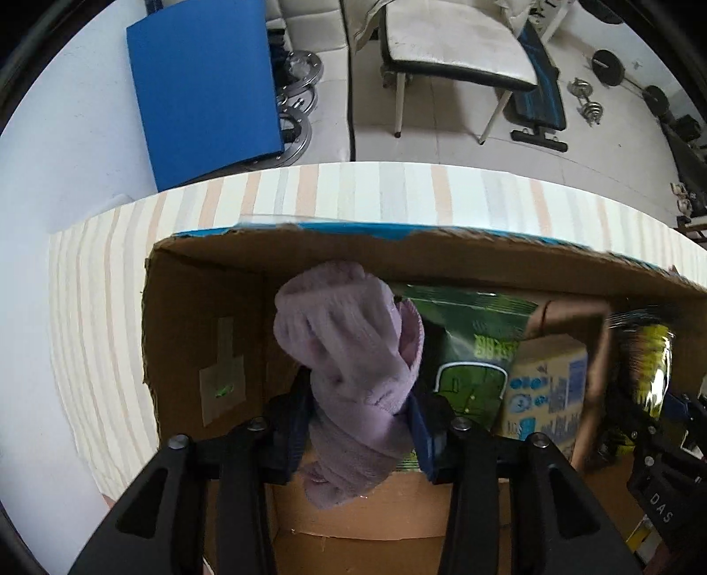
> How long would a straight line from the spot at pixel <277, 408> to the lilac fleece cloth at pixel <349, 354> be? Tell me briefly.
approx 1.3 inches
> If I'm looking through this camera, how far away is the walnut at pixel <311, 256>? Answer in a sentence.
I'd need a view that shows the walnut, and this one doesn't.
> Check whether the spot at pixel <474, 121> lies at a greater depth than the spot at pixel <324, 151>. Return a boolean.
true
